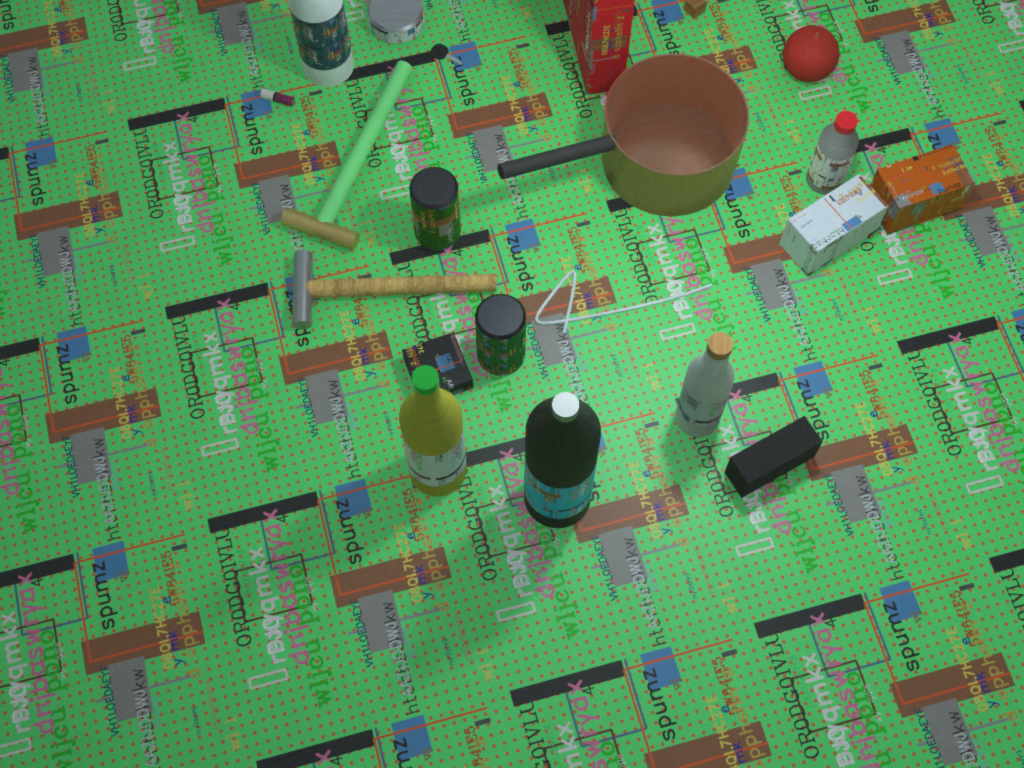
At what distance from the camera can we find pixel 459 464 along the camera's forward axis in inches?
71.04

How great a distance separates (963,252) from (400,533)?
88.3 cm

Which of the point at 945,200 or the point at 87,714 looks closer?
the point at 87,714

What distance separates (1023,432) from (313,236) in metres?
1.01

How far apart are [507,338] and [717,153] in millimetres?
478

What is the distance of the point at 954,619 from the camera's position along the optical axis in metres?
1.80

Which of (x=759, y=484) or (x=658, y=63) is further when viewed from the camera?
(x=658, y=63)

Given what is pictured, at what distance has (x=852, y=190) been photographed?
1.97m

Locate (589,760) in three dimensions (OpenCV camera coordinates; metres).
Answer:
(0.094, 0.457, 1.733)

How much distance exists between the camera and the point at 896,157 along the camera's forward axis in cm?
207.5

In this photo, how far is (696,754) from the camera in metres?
1.74

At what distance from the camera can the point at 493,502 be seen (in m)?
1.86

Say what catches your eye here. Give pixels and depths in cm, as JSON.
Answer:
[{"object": "bottle", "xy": [706, 388], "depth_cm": 176.5}, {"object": "box", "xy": [922, 188], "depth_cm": 197.0}]

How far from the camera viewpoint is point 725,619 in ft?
5.92

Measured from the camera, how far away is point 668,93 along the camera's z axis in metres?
2.09

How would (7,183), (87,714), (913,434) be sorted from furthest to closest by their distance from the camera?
1. (7,183)
2. (913,434)
3. (87,714)

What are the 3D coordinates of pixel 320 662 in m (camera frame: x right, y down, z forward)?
(-0.239, 0.347, 1.781)

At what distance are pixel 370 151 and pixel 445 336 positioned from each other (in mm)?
334
